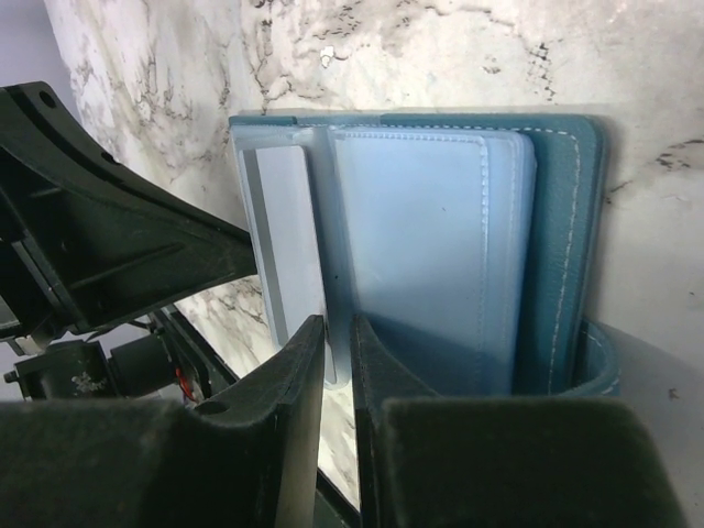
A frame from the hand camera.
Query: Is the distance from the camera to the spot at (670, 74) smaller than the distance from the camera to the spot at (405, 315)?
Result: Yes.
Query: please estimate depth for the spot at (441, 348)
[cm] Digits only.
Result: 11.6
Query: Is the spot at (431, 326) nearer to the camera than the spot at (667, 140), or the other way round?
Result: spot at (667, 140)
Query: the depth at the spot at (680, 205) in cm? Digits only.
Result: 7.2
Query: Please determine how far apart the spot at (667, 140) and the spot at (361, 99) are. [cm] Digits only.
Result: 8.0
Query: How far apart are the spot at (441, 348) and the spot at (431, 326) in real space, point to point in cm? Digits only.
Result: 0.6
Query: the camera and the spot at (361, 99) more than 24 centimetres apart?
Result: No.
